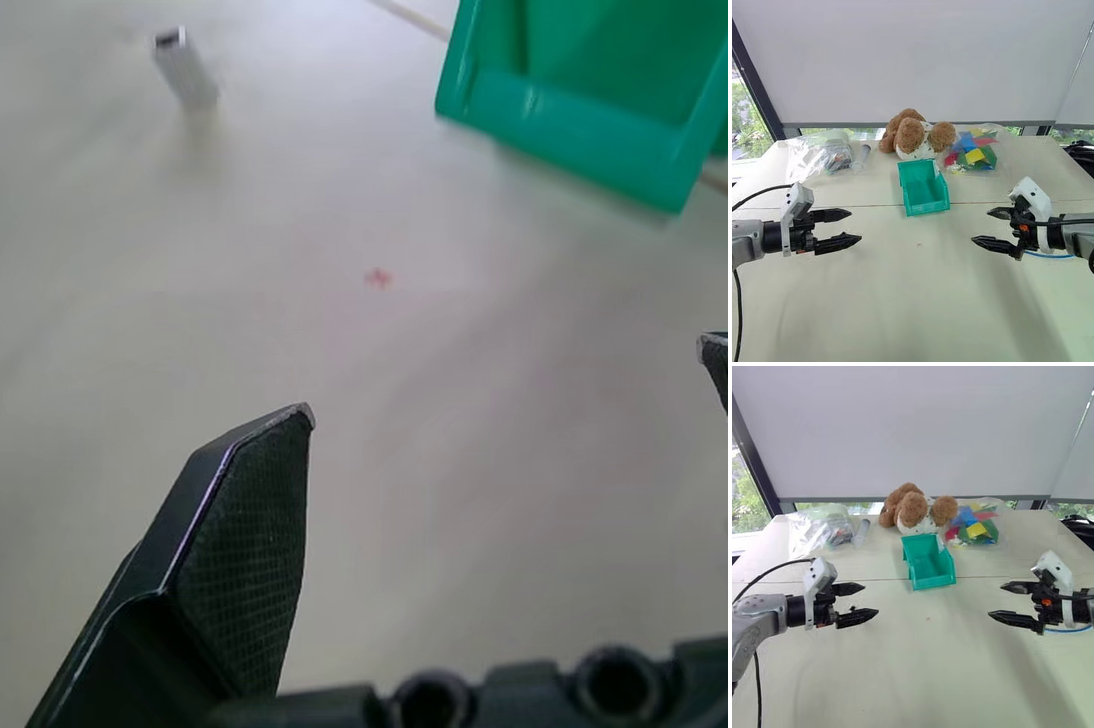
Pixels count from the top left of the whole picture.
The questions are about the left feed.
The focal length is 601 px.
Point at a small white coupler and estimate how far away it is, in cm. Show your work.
Position in the image: (183, 69)
Edge pixels: (162, 31), (206, 110)
Size in pixels = sqrt((206 - 162)**2 + (110 - 31)**2) = 90 px
Real size ~ 4.7 cm
Distance = focal length * real size / size in pixels = 601 * 4.7 / 90 = 31.4 cm
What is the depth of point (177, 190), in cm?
28.3
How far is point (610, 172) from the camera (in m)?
0.223
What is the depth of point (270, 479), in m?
0.084
